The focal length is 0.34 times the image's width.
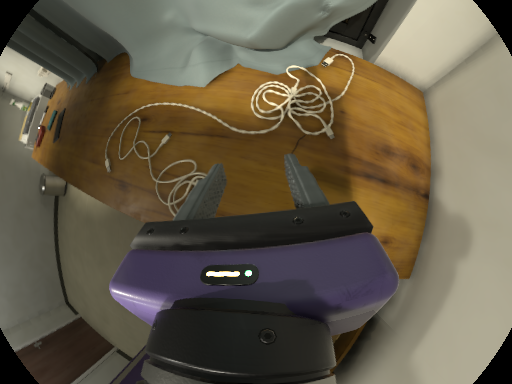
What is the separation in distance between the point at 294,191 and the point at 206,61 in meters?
0.338

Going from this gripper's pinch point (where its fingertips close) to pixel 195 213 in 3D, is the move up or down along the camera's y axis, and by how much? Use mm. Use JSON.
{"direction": "down", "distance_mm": 38}

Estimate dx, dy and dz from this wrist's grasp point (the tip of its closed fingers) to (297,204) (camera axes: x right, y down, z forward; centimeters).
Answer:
(3.0, 3.3, -6.8)

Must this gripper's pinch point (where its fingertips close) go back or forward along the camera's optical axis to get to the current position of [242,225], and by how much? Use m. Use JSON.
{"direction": "back", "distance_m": 0.112}

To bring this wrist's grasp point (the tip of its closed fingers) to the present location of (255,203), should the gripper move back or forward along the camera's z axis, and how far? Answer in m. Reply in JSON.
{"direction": "forward", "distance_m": 0.107}

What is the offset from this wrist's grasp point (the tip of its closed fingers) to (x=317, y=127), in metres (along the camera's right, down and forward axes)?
(0.113, -0.093, 0.105)

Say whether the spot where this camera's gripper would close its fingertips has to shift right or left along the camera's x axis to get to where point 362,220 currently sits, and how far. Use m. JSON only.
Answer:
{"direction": "right", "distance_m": 0.045}

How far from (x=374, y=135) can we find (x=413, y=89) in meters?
0.251

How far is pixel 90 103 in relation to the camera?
346mm

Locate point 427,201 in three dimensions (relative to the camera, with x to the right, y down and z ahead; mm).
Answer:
(394, 22, 263)

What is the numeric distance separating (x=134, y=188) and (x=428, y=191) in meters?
0.661

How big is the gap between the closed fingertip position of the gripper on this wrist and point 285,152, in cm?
12.7

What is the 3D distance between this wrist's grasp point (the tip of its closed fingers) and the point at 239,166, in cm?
11.7

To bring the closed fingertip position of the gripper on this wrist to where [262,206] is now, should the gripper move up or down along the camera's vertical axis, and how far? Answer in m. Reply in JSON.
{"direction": "down", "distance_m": 0.049}

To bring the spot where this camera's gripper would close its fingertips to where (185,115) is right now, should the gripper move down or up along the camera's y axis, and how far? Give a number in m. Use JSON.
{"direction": "up", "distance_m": 0.129}

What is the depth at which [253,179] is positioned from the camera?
0.962 feet

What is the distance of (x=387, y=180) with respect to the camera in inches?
10.81

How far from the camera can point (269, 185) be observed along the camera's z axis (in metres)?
0.291

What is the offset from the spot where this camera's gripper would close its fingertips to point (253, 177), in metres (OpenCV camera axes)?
(-0.003, 0.000, 0.109)

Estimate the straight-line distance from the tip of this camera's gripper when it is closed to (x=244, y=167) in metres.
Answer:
0.114
